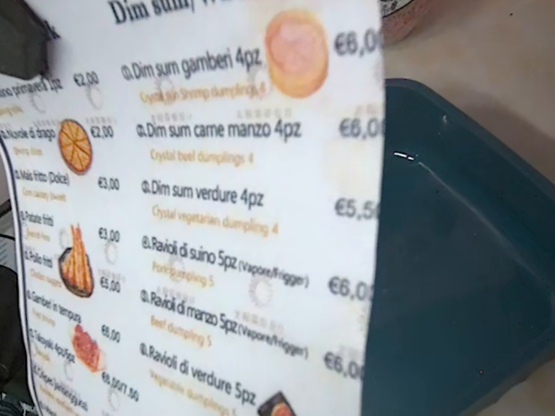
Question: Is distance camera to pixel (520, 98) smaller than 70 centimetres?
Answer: Yes

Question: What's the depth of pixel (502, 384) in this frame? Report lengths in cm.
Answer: 30.7 centimetres

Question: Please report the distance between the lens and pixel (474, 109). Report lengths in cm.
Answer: 51.0 centimetres

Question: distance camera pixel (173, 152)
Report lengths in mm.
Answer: 126 millimetres

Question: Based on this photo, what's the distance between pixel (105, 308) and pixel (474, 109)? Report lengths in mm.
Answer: 431 millimetres

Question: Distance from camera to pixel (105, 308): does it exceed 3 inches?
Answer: Yes

